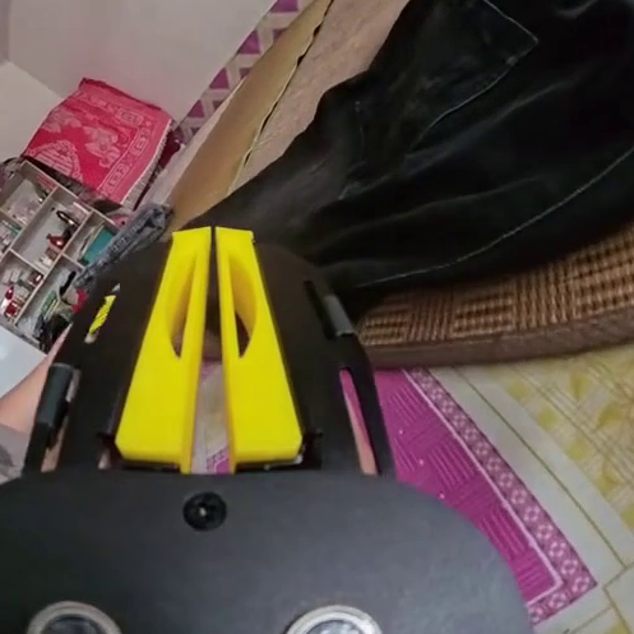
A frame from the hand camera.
Query: how far away is point x=125, y=179 from the camera in this shot
Use meters. No need to be exact. Use a full sentence.
Result: The estimated depth of point x=125, y=179 from the camera is 2.4 m.
Query: how far away is point x=100, y=31 from the camera in this shot
Use meters. No need to be exact. Use a full sentence.
Result: The estimated depth of point x=100, y=31 from the camera is 1.8 m.
Query: how far away is point x=51, y=160 from the camera in this shot
Use meters. No need to be exact. Use a full sentence.
Result: The estimated depth of point x=51, y=160 from the camera is 2.1 m.
Query: how far away is point x=13, y=9 from the camera in this shot
Use meters. No need to be exact. Use a full sentence.
Result: The estimated depth of point x=13, y=9 from the camera is 1.5 m.
